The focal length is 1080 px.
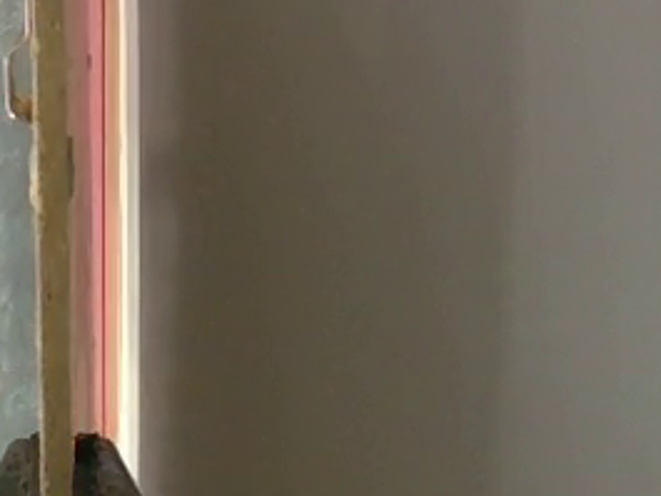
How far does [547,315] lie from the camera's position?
24.3cm

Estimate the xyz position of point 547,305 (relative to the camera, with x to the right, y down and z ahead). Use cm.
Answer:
(4.4, 1.3, 24.3)

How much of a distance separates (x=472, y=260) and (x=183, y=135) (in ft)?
0.481

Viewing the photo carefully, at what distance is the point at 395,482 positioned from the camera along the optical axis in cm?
28.8

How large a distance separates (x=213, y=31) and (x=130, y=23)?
5.9 cm

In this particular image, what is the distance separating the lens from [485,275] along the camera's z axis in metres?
0.258

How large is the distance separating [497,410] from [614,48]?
8.2cm

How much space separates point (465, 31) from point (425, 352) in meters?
0.076

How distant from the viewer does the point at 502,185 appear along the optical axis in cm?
25.2

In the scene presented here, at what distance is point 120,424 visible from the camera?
42.0cm

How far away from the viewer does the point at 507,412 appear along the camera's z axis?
0.834 ft

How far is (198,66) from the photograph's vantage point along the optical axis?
0.363 metres

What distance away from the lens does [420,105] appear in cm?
27.3

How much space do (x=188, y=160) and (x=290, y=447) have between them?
10.7cm

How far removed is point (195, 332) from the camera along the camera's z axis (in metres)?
0.377

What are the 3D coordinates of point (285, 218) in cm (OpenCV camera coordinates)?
(-1.4, -0.9, 32.4)

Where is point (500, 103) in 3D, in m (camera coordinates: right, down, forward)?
(0.035, -0.031, 0.252)
